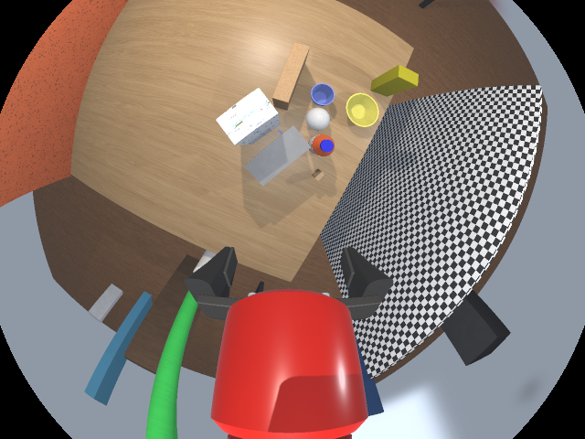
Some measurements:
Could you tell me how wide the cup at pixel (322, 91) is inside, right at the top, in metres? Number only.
0.060
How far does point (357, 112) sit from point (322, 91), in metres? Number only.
0.123
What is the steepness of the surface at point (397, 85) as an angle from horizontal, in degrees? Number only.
90
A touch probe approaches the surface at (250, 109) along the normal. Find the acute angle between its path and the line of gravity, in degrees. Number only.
0
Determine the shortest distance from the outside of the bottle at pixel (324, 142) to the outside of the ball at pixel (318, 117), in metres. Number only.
0.014
